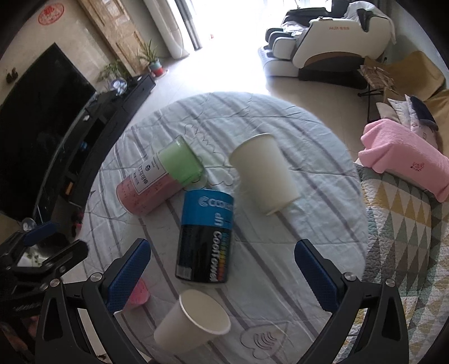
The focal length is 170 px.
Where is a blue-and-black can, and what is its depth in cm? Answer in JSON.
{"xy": [206, 238], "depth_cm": 17.8}
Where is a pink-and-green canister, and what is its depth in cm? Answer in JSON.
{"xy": [163, 179], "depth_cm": 22.1}
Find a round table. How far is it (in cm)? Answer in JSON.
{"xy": [317, 224], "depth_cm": 20.5}
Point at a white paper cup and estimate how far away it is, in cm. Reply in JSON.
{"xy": [265, 173], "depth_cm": 19.2}
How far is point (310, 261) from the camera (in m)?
0.085
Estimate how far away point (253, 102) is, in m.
0.303
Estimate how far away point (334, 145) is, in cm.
23.8
